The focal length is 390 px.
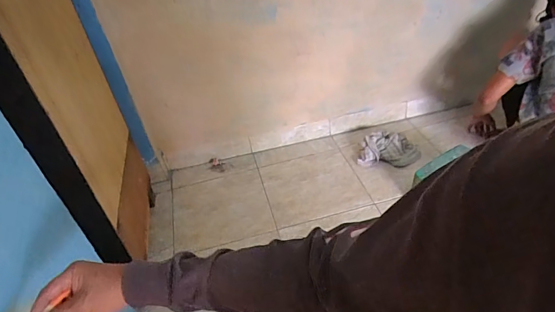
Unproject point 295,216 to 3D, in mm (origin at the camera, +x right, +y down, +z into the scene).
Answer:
(71, 246, 1580)

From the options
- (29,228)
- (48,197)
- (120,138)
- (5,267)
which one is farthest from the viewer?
(120,138)

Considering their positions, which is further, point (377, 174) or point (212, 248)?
point (377, 174)

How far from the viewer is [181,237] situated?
1539 mm

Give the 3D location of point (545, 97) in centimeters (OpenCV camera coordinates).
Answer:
(91.1, -19.8, 132.6)

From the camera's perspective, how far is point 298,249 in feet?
1.48

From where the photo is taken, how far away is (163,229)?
1552 mm

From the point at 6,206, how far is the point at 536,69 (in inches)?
62.84

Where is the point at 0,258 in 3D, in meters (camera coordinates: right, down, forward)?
(-0.392, 0.145, 0.552)

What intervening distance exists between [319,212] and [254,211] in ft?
0.89

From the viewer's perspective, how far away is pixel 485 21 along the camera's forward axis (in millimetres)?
1947

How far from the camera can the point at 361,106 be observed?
1.94 meters

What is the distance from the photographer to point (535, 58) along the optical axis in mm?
1378

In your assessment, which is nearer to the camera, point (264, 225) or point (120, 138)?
point (120, 138)

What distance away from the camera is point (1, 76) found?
2.520 feet

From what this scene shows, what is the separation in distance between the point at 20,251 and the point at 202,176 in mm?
1216

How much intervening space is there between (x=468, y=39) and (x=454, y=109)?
355 millimetres

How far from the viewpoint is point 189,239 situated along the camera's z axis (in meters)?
1.54

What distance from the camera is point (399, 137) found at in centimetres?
181.2

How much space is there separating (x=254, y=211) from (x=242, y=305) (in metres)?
1.14

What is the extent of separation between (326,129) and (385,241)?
1636 mm

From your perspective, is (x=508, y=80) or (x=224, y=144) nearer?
(x=508, y=80)

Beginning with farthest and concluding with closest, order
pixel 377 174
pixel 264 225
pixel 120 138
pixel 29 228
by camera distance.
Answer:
pixel 377 174
pixel 264 225
pixel 120 138
pixel 29 228
